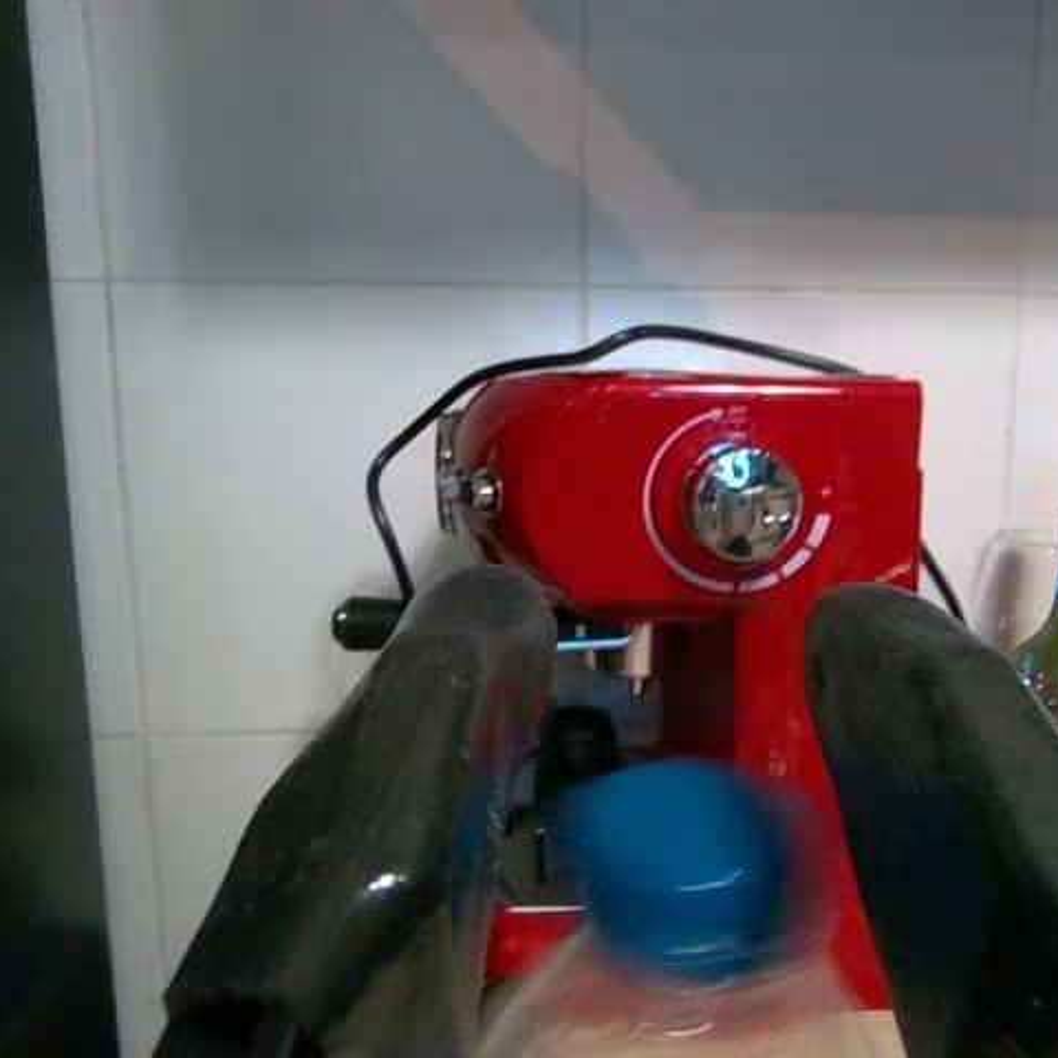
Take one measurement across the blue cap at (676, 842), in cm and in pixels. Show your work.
True size: about 2.5 cm
Edge pixels: (665, 762), (696, 976)
Apparent size = sqrt((696 - 665)^2 + (976 - 762)^2) = 216 px
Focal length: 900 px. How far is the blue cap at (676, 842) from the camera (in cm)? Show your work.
Distance from the camera = focal length * true size / apparent size = 900 * 2.5 / 216 = 10.4 cm
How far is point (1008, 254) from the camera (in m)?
0.588
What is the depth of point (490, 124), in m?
0.547
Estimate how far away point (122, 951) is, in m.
0.599
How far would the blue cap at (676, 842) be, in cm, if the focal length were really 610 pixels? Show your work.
Distance from the camera = focal length * true size / apparent size = 610 * 2.5 / 216 = 7.1 cm
